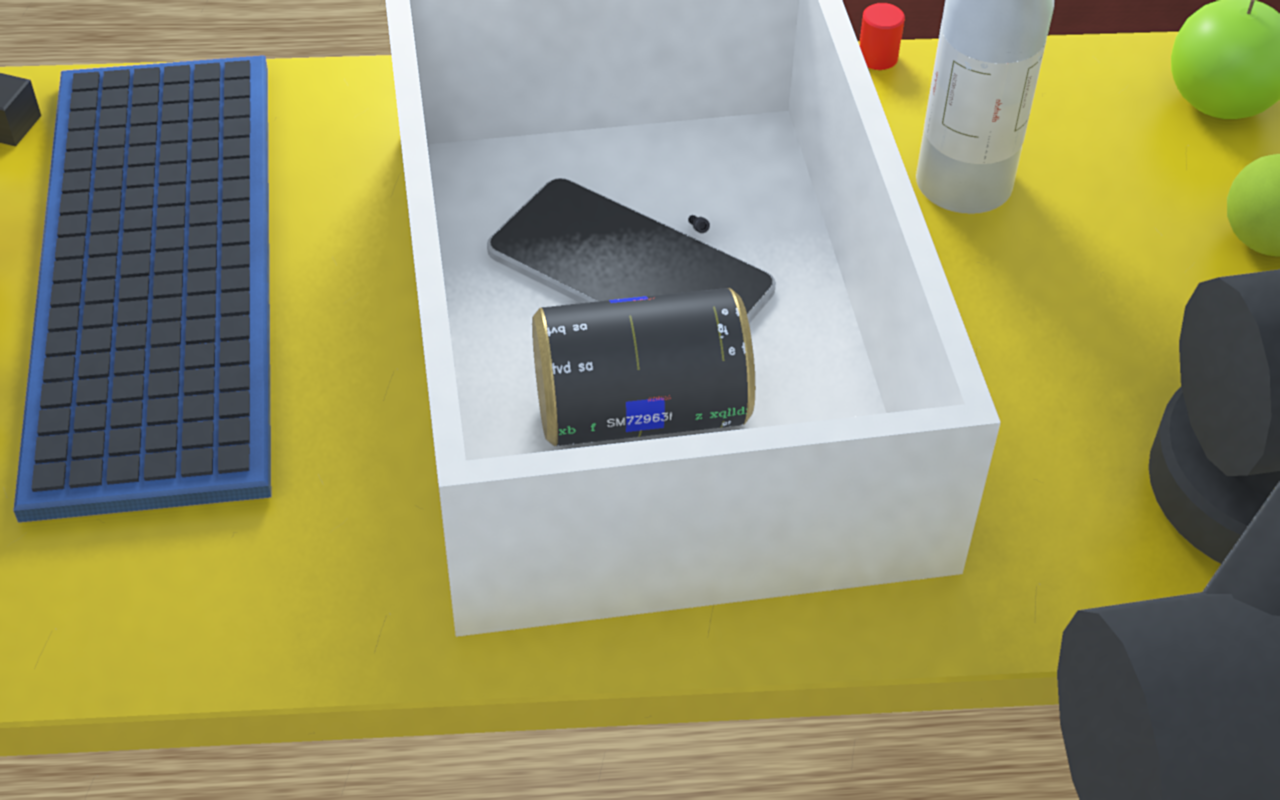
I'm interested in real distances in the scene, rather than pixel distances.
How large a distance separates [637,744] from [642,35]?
89.4 centimetres

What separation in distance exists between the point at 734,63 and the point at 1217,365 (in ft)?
1.242

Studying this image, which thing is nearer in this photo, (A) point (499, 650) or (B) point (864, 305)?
(A) point (499, 650)

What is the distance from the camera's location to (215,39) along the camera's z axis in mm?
2521

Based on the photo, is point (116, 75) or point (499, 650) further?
point (116, 75)

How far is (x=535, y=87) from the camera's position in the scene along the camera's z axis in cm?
112.4

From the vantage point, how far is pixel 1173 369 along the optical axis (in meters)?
1.032

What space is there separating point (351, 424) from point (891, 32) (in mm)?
445

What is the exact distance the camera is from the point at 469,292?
1.061 meters

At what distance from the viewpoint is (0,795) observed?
1758 millimetres

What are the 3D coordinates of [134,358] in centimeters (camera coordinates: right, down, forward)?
(-27.8, -2.3, 100.4)

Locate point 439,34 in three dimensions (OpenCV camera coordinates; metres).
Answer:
(-0.119, -0.217, 1.083)

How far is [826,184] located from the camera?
3.567 ft

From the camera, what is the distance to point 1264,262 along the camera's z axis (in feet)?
3.576

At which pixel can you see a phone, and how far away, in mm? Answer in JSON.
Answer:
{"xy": [615, 251], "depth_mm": 1073}

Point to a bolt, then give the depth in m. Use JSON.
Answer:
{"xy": [699, 223], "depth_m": 1.078}

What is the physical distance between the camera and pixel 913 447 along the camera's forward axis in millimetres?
851

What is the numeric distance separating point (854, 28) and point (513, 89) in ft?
4.464
